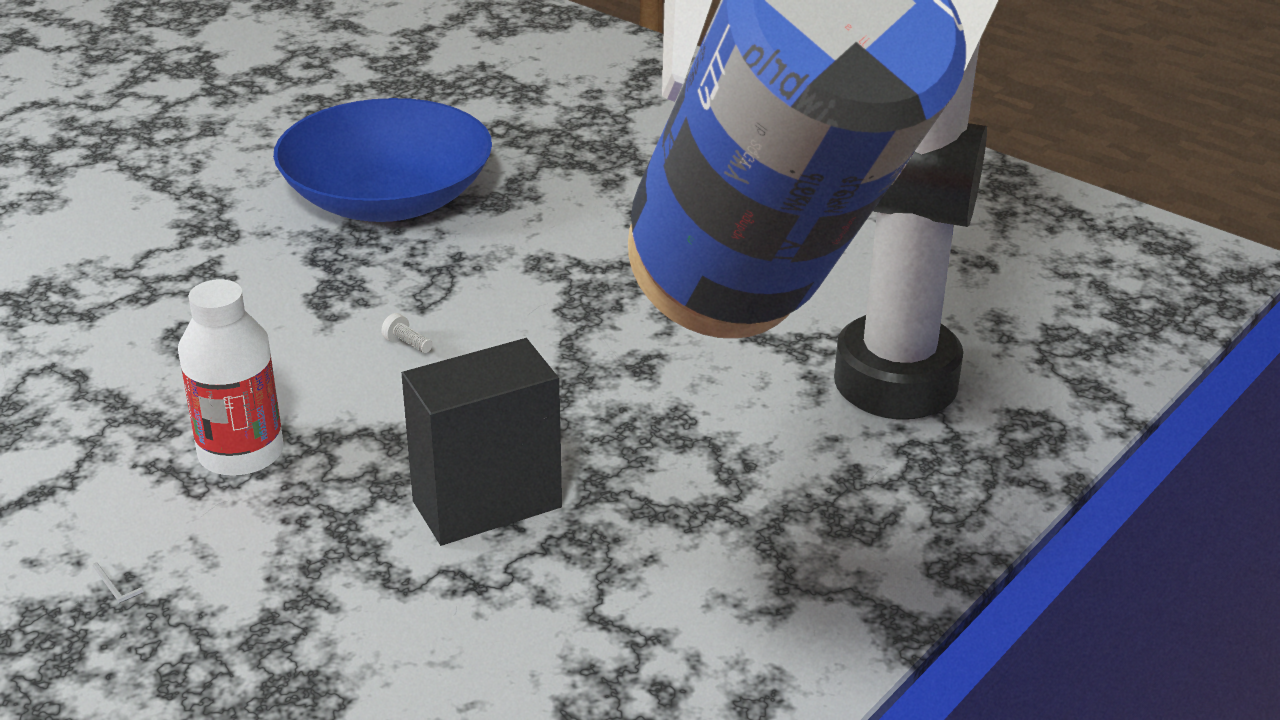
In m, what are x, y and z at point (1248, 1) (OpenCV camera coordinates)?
(1.155, -0.680, 3.167)

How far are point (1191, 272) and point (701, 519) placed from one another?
45.5 centimetres

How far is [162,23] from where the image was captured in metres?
1.539

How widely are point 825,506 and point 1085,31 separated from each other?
7.494 feet

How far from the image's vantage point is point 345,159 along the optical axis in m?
1.306

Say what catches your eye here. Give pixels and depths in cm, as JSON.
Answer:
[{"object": "box", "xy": [483, 439], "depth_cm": 92.4}, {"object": "hex key", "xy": [113, 587], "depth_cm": 91.8}]

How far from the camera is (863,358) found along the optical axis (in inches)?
41.28

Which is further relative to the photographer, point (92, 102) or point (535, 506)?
point (92, 102)

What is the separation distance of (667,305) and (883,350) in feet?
1.557

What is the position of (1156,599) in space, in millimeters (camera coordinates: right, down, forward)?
(272, 126, 879)

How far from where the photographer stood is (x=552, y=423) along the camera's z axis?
0.942m

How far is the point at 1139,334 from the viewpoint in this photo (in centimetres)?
113.6

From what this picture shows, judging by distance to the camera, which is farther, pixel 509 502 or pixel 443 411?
pixel 509 502

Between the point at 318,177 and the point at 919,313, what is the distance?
50.4 centimetres

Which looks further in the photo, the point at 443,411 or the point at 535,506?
the point at 535,506

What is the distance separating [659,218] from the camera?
561 mm

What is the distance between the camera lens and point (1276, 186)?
2.579 metres

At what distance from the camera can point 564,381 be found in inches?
42.71
